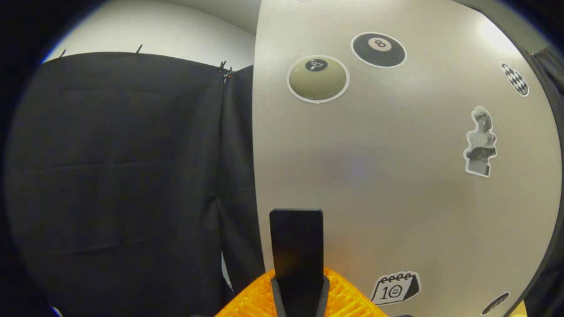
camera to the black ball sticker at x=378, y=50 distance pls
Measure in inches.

The camera is 5.7 in from the black ball sticker at x=378, y=50.

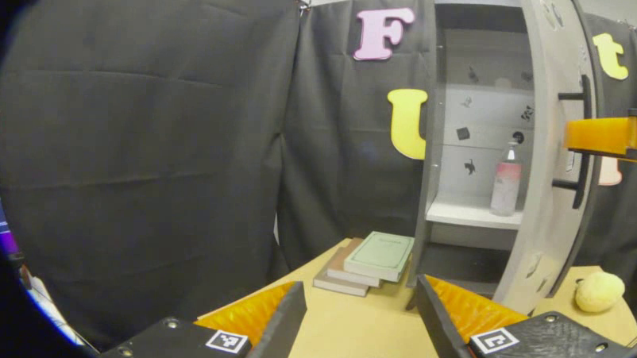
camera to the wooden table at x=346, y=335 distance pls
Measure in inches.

The camera is 22.2 in from the wooden table at x=346, y=335.

